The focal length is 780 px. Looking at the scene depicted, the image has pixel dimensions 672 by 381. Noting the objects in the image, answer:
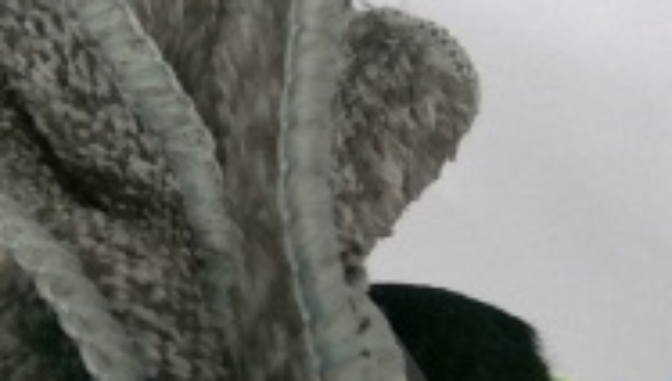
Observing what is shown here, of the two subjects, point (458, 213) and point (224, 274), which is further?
point (458, 213)

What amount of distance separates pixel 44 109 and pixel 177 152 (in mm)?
16

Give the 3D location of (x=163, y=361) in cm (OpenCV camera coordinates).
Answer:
(-1.7, 1.7, 7.6)

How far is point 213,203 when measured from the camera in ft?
0.281

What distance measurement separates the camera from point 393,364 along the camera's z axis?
82 millimetres

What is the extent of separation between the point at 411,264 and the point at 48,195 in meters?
0.143

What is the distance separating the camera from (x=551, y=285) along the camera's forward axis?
0.213 metres

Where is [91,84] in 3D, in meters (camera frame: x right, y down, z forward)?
(-0.027, -0.012, 0.087)

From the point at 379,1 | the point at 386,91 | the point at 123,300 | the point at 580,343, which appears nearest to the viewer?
the point at 123,300

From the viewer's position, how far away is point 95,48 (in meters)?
0.086

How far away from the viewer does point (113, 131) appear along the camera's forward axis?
8.7cm

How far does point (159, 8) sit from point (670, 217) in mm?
163

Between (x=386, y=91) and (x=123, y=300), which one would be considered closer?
(x=123, y=300)

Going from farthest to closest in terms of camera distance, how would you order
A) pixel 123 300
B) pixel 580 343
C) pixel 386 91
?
1. pixel 580 343
2. pixel 386 91
3. pixel 123 300

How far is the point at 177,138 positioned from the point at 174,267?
14 mm

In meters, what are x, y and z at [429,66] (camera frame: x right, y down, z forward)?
(0.012, -0.016, 0.110)

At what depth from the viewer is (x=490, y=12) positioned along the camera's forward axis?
0.807 ft

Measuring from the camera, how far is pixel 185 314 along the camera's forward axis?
8.1 cm

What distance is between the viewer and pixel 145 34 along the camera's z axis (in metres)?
0.087

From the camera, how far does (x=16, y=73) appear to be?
87 mm

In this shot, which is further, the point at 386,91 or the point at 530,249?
the point at 530,249

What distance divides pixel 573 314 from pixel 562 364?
0.013 m
